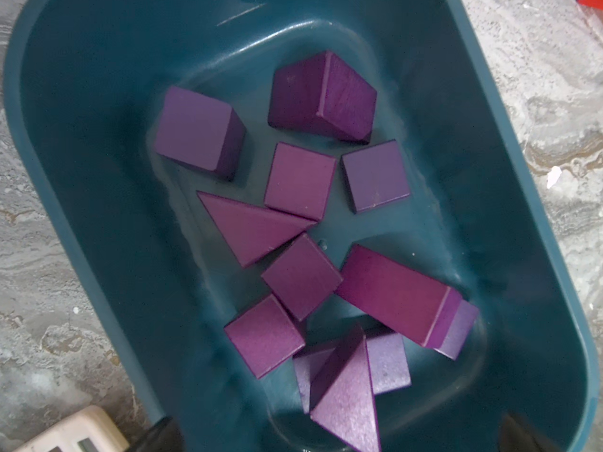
Q: Determine whether one of the gathered purple bricks is narrower than 63 millimetres. (yes/no)
A: Yes.
Q: Checking: how far is the storage bin from my camera right now?
A: 136 millimetres.
